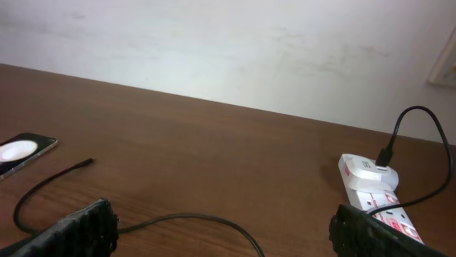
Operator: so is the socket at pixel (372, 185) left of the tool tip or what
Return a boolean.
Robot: False
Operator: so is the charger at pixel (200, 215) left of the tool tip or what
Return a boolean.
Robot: True
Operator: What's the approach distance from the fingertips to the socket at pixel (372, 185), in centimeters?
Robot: 19.6 cm.
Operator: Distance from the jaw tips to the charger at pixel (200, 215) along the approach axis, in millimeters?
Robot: 155 mm.
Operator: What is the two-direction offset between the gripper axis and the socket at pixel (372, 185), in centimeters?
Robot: Right 20.9 cm, down 14.1 cm.
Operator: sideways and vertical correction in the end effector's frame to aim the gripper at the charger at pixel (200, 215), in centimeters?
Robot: Left 3.4 cm, down 15.9 cm.
